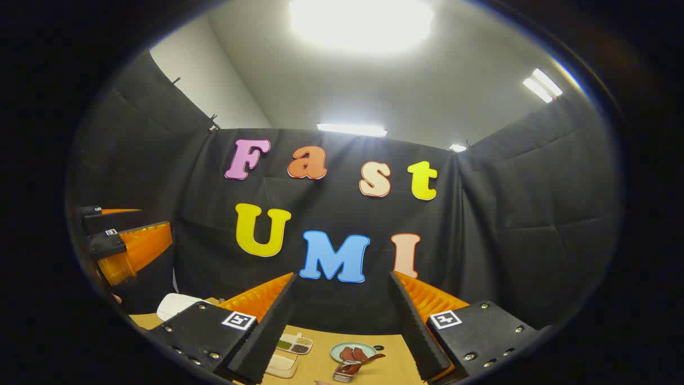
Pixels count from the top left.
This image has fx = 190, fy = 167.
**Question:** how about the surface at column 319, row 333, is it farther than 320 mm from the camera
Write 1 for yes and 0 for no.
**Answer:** 1

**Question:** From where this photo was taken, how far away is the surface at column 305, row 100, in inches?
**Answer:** It's 98.1 in away.

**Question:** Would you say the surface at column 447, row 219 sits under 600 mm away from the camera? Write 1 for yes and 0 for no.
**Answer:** 0

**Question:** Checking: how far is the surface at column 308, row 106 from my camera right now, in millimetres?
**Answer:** That's 2626 mm.

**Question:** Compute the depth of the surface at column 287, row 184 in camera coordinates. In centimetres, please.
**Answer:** That's 100.9 cm.

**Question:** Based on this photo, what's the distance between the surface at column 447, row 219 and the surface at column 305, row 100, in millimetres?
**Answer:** I'd say 2666 mm.

